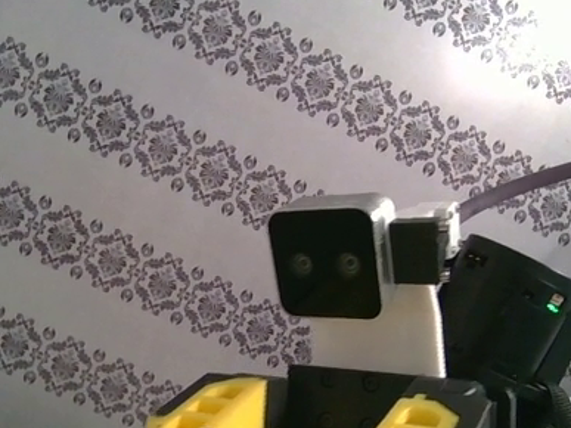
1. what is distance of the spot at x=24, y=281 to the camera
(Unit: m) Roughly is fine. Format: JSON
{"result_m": 0.62}
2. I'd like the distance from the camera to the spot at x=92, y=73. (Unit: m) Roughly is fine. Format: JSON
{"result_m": 0.61}
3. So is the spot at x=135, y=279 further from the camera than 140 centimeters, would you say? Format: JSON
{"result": false}
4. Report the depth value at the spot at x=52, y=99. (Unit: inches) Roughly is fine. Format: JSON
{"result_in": 24}
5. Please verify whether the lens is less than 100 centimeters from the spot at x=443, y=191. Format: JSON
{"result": true}
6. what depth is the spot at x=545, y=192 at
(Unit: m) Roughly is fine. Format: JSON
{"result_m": 0.66}
